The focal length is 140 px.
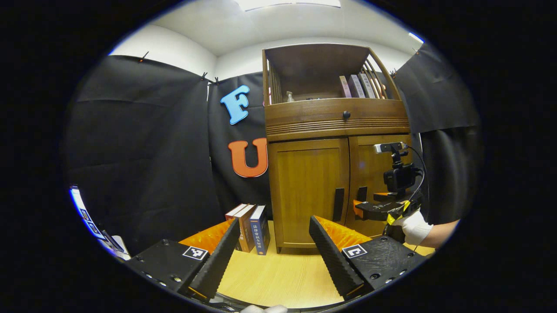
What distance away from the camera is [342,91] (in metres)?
0.606

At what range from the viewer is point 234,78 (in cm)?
96.1

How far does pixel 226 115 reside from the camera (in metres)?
0.976

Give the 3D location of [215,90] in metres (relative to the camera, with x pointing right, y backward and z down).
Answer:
(-0.514, -0.957, -0.648)

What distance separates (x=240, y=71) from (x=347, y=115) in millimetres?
1124

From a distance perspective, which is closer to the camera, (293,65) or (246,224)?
(246,224)

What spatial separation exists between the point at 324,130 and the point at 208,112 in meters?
0.912

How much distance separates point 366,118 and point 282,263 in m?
0.717

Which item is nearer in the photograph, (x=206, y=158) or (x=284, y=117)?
(x=284, y=117)

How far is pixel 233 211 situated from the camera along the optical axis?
0.546m

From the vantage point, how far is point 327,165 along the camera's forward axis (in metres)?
0.429

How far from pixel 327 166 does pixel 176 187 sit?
32.37 inches

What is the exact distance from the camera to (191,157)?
0.791 meters

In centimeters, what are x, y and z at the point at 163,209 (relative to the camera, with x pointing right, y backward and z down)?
(-65.2, -55.4, 33.9)

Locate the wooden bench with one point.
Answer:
(278, 278)

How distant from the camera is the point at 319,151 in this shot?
1.417 feet

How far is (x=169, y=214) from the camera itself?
577 millimetres

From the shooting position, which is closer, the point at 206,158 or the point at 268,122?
the point at 268,122
